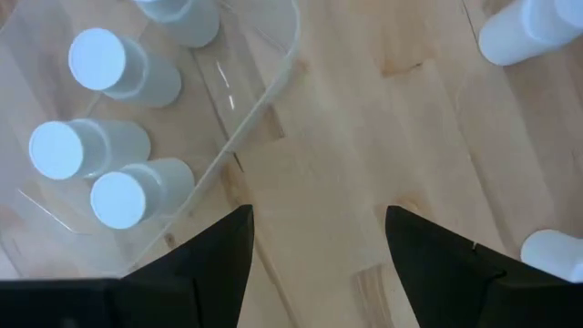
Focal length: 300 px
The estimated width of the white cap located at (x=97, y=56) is 0.035 meters.
